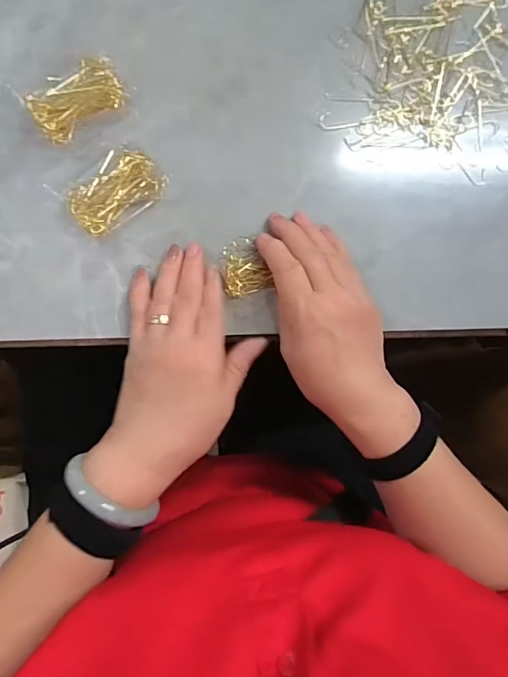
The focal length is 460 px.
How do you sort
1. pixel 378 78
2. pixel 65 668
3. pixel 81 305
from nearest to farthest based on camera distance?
pixel 65 668, pixel 81 305, pixel 378 78

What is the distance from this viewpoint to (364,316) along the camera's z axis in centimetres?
32.9

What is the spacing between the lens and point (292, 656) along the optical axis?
22.3cm

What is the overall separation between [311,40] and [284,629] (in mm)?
415

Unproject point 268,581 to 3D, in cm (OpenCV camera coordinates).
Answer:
(0.8, 13.5, 25.8)

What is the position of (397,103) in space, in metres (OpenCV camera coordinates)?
(0.118, -0.194, 0.382)

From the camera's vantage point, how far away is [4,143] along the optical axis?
35.1 centimetres

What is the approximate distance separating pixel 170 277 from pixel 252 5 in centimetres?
23.4

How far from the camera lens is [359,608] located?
9.54 inches

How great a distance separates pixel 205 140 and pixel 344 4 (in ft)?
0.548

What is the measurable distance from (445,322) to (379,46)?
23.5cm

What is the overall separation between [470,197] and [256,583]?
1.093 ft

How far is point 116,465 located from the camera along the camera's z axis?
30.0 cm

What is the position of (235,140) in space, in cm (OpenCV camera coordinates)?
(-1.4, -15.6, 36.4)

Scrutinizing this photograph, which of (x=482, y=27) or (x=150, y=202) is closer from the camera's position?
(x=150, y=202)

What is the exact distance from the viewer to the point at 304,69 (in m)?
0.373

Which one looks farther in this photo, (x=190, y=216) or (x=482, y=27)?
(x=482, y=27)

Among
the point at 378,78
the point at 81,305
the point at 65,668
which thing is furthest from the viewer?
the point at 378,78

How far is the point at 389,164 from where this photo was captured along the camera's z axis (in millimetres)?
379

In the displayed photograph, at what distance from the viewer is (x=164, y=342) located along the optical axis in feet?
1.046

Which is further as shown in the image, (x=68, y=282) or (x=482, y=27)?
(x=482, y=27)

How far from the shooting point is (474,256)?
38.1 cm

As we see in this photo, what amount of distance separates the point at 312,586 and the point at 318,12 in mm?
422
